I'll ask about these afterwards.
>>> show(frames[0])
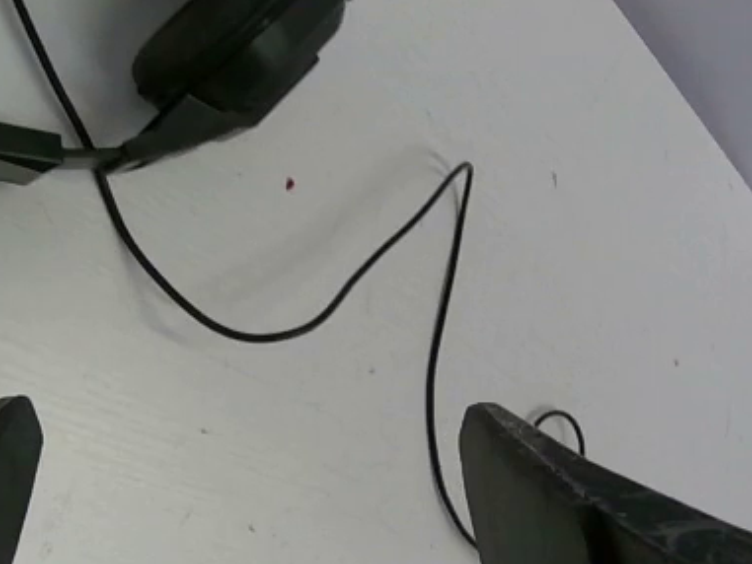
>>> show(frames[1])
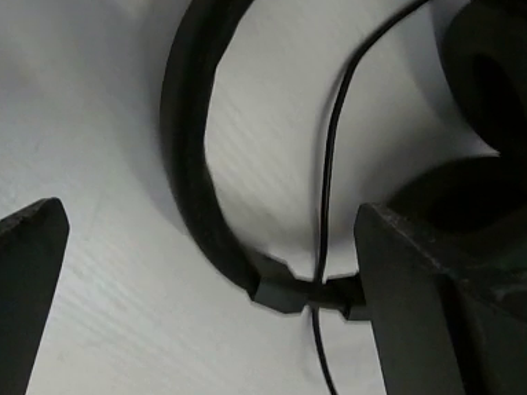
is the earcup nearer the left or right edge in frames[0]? Left.
